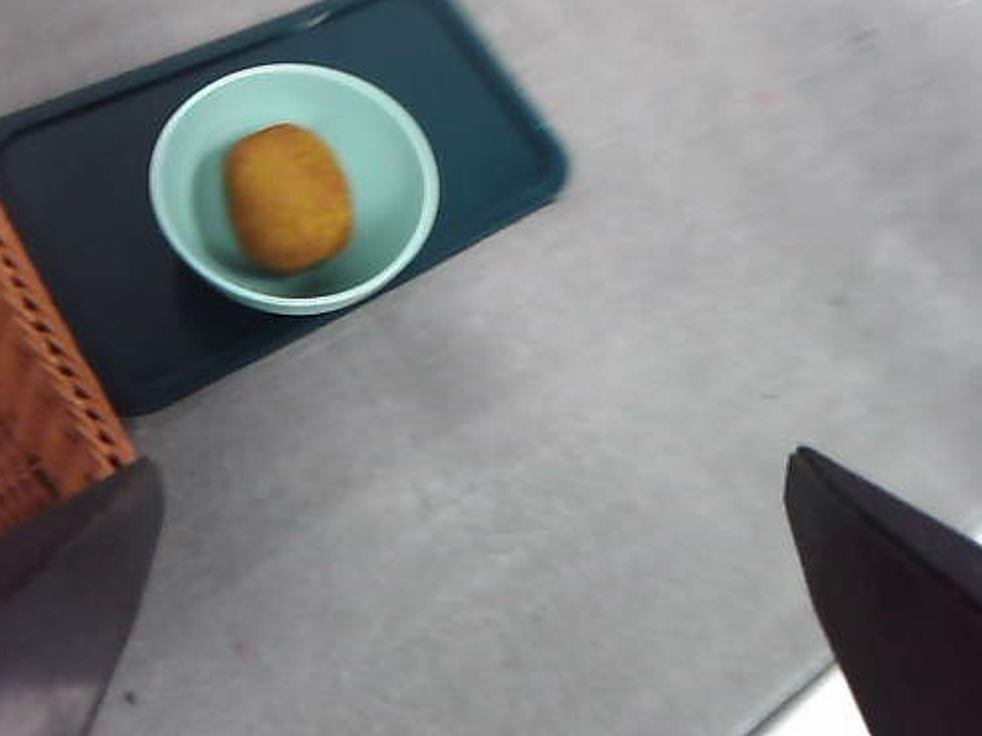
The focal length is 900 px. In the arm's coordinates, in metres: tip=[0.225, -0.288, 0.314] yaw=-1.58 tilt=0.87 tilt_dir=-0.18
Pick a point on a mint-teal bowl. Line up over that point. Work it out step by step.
Mint-teal bowl: at (385, 173)
Going straight down, the gripper lands at: (350, 659)
Gap right in the picture ≈ 0.001 m
Gap up in the picture ≈ 0.212 m
Picture right, in the arm's axes = (cos(yaw), sin(yaw)) = (cos(-1.58), sin(-1.58)) = (-0.009, -1.000)
Picture up, in the arm's axes = (-sin(yaw), cos(yaw)) = (1.000, -0.009)
Move = gap right × picture right + gap up × picture up = 0.001 × (-0.009, -1.000) + 0.212 × (1.000, -0.009) = (0.212, -0.003) m
New position = tip + move = (0.225, -0.288) + (0.212, -0.003) = (0.437, -0.291) m
Length of the move = √(0.212² + (-0.003)²) = 0.212 m
Lined up to begin with (within 0.02 m)? 0.212 ≥ 0.02, so no
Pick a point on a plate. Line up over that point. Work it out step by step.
Plate: at (464, 103)
Going straight down, the gripper lands at: (350, 659)
Gap right in the picture ≈ 0.044 m
Gap up in the picture ≈ 0.280 m
Picture right, in the arm's axes = (cos(yaw), sin(yaw)) = (cos(-1.58), sin(-1.58)) = (-0.009, -1.000)
Picture up, in the arm's axes = (-sin(yaw), cos(yaw)) = (1.000, -0.009)
Move = gap right × picture right + gap up × picture up = 0.044 × (-0.009, -1.000) + 0.280 × (1.000, -0.009) = (0.280, -0.047) m
New position = tip + move = (0.225, -0.288) + (0.280, -0.047) = (0.505, -0.335) m
Length of the move = √(0.280² + (-0.047)²) = 0.284 m
Lined up to begin with (within 0.02 m)? 0.284 ≥ 0.02, so no
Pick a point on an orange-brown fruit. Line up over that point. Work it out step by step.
Orange-brown fruit: at (288, 198)
Going straight down, the gripper lands at: (350, 659)
Gap right in the picture ≈ -0.043 m
Gap up in the picture ≈ 0.182 m
Picture right, in the arm's axes = (cos(yaw), sin(yaw)) = (cos(-1.58), sin(-1.58)) = (-0.009, -1.000)
Picture up, in the arm's axes = (-sin(yaw), cos(yaw)) = (1.000, -0.009)
Move = gap right × picture right + gap up × picture up = -0.043 × (-0.009, -1.000) + 0.182 × (1.000, -0.009) = (0.182, 0.041) m
New position = tip + move = (0.225, -0.288) + (0.182, 0.041) = (0.407, -0.247) m
Length of the move = √(0.182² + 0.041²) = 0.187 m
Lined up to begin with (within 0.02 m)? 0.187 ≥ 0.02, so no
